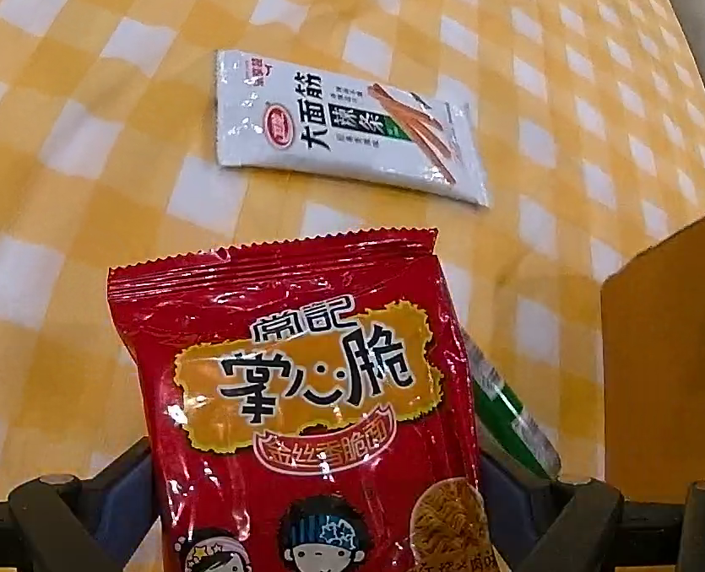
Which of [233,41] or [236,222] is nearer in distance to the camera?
[236,222]

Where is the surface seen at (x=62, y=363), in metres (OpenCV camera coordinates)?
(-0.094, 0.025, 0.189)

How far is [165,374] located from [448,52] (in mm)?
290

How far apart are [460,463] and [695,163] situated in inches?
17.99

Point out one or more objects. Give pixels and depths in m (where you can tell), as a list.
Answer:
- yellow checked tablecloth [67,161]: 0.217 m
- white snack packet [345,127]: 0.275 m
- red noodle-snack packet [311,397]: 0.139 m
- small green packet [514,414]
- orange box [700,372]: 0.247 m

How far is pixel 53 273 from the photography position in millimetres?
199

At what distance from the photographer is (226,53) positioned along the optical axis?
268mm

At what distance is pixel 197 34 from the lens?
0.273 meters

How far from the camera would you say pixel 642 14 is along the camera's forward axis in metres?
0.574

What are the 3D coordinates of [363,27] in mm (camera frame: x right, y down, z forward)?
(7, -144, 330)

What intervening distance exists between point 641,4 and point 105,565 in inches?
28.25

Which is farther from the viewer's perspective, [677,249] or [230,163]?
[677,249]

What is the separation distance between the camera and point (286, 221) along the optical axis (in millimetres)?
253

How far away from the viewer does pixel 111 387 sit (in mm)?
193

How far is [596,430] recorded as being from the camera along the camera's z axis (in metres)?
0.288

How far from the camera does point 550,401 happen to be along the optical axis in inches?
11.06

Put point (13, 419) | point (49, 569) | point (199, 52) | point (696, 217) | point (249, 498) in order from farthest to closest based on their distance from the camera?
point (696, 217), point (199, 52), point (13, 419), point (249, 498), point (49, 569)

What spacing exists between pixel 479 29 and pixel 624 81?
163 mm
